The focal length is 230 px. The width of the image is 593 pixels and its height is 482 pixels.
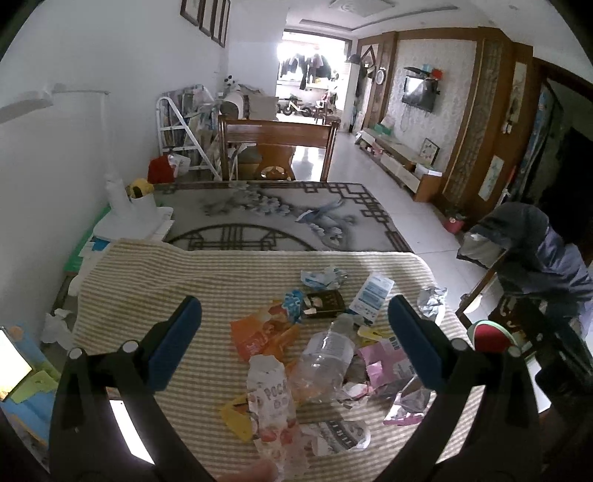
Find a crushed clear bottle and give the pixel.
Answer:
[326, 356]

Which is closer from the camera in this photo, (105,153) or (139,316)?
(139,316)

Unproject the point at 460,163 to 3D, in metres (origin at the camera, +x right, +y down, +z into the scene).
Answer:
(1.851, -0.769, 1.981)

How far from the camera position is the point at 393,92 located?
10.066 ft

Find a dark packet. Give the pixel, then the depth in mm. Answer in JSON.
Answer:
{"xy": [324, 303], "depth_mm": 370}

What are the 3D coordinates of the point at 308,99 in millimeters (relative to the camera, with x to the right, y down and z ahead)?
(333, -3154, 4785)

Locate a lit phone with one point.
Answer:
[13, 371]

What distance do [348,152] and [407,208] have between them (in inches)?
65.08

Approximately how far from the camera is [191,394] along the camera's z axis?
0.779 feet

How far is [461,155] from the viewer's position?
1941mm

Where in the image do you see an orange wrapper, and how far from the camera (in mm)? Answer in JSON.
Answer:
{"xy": [259, 336], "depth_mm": 297}

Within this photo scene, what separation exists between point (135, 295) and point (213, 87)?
2476mm

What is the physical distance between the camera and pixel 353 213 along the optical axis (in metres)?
0.65

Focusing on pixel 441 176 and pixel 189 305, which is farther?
pixel 441 176

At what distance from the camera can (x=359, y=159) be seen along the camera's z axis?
3.31 metres

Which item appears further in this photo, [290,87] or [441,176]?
[290,87]

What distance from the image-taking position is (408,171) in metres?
2.52

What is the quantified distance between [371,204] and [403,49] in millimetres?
3734

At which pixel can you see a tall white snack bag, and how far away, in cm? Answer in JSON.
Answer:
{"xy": [272, 404], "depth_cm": 17.9}

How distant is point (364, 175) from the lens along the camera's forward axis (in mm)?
2825

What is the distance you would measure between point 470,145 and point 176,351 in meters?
2.75

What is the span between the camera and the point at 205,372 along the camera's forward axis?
10.68 inches

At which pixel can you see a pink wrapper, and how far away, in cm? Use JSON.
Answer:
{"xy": [386, 363], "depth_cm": 23.0}
